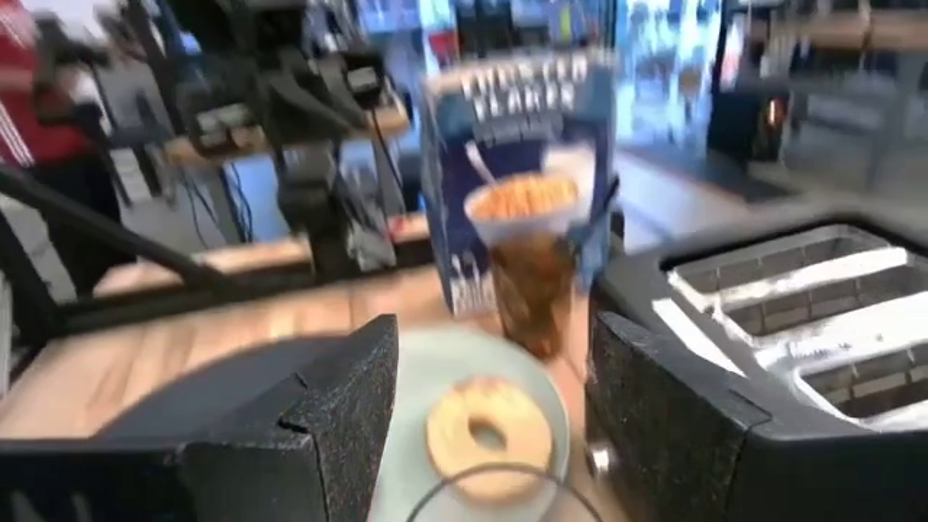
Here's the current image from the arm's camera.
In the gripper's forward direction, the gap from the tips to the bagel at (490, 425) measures 22.4 centimetres.
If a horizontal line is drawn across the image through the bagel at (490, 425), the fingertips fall above it.
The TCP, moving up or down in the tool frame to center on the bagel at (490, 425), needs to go 21.2 centimetres down.
